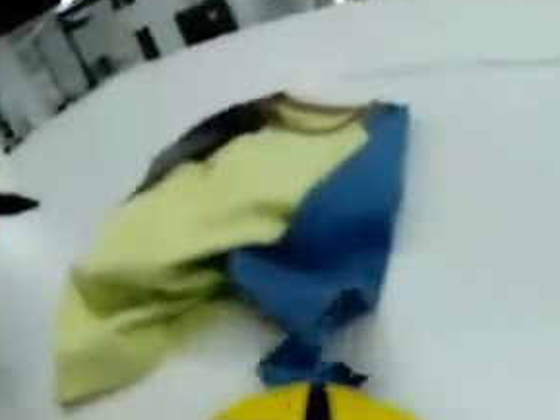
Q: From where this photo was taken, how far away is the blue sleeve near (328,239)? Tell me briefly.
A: 25.5cm.
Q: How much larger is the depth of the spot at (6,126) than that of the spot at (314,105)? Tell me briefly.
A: by 433.3cm
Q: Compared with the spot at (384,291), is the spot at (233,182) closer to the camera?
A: no
